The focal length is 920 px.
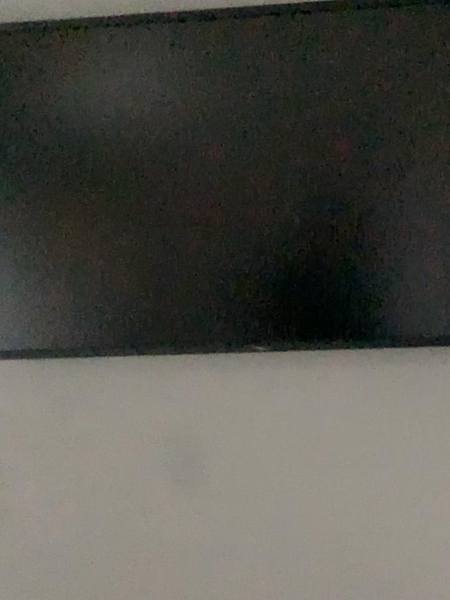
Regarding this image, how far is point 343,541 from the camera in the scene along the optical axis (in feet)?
6.88

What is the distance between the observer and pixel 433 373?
204cm

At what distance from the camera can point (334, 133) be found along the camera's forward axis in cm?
194

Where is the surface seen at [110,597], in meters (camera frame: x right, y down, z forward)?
(-0.28, 0.72, 2.19)

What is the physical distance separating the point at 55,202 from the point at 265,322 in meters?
0.54

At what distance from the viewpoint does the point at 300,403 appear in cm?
209

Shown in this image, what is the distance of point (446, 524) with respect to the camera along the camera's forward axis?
206 cm

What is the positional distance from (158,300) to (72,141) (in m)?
0.39

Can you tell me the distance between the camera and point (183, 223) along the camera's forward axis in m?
2.00

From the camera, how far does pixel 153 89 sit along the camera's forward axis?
6.55 feet

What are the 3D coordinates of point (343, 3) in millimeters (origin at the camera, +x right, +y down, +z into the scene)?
(247, -617, 1933)

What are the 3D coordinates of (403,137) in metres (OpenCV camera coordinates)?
(0.37, -0.34, 1.91)

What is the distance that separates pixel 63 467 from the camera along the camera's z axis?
85.9 inches

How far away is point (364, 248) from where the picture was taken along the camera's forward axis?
194 cm
